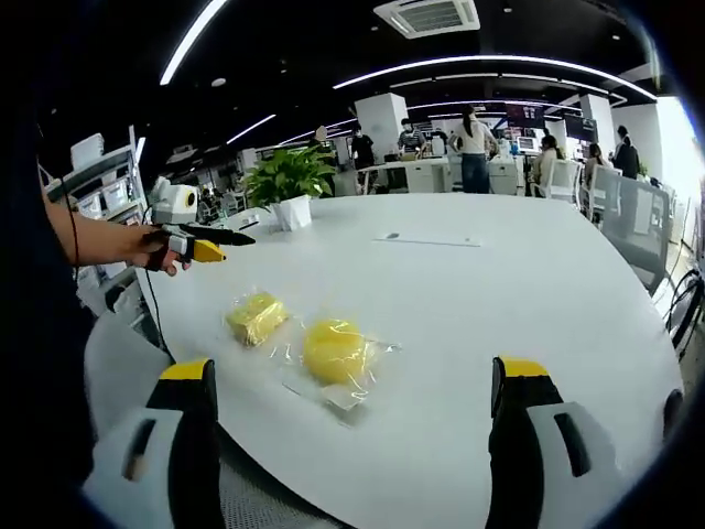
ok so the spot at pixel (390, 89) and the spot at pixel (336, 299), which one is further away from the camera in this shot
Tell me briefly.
It would be the spot at pixel (390, 89).
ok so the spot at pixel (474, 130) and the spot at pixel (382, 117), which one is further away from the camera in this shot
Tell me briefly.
It would be the spot at pixel (382, 117).
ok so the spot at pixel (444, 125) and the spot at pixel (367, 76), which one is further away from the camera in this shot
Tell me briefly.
It would be the spot at pixel (444, 125).
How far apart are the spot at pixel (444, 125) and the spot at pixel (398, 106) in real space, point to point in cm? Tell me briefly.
It comes to 151 cm.
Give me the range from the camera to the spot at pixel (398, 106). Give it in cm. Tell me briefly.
Maybe 436 cm.
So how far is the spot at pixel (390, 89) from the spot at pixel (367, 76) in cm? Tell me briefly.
Roughly 150 cm in a straight line.
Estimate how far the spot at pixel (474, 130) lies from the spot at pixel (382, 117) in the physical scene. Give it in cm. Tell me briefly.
About 301 cm apart.
